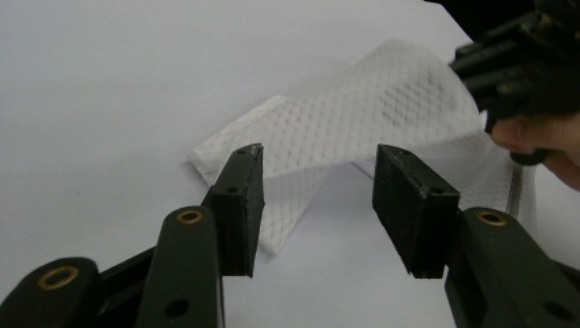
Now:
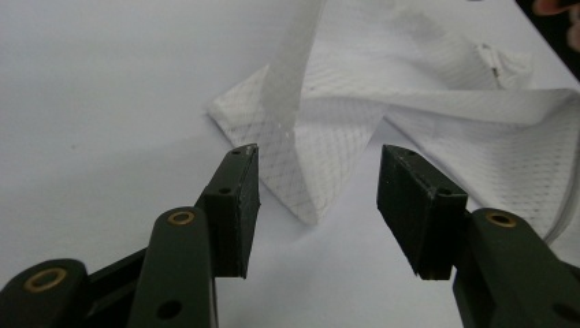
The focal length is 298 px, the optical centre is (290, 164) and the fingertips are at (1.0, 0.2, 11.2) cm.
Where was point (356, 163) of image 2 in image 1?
[317, 198]
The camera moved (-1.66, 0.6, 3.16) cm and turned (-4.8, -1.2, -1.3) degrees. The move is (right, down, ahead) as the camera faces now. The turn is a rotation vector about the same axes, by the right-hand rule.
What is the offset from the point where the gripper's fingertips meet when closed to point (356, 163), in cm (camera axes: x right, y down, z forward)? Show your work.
Same point in image 1: (317, 198)
Lens distortion: small
Corrected for the turn = (317, 198) rotated by (4.8, 1.2, 1.3) degrees = (323, 174)
Disparity in x = 323 − 356 = -33 px
Pixels from centre = 323 − 290 = 33 px
Depth = (focal length × move right − pixels from centre × move ahead) / disparity = (298 × (-1.66) − 33 × 3.16) / (-33) = (-494.68 − 104.28) / (-33) = -598.96 / (-33) = 18.2 cm
Right of the camera = (x − centre x) × depth / focal length = (356 − 290) × 18.2 / 298 = 4.0 cm
Down from the camera = (y − centre y) × depth / focal length = (163 − 164) × 18.2 / 298 = -0.1 cm
From the fingertips = (right, down, depth) − fingertips = (4.0, -0.1, 18.2) − (1.0, 0.2, 11.2) = (3.0, -0.3, 7.0) cm
Between the fingers? no
